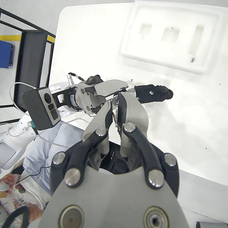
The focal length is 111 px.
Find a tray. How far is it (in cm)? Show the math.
Position in the image: (159, 57)
Endpoints: (127, 21), (217, 43)
Size in the image = √((217 − 127)² + (43 − 21)²) = 93 px
True size ≈ 32.0 cm
Distance from the camera = focal length × true size ÷ size in the image = 111 × 32.0 ÷ 93 = 38.2 cm
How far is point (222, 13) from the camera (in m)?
0.317
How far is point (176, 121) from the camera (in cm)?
41.3
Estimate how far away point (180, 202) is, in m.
0.971
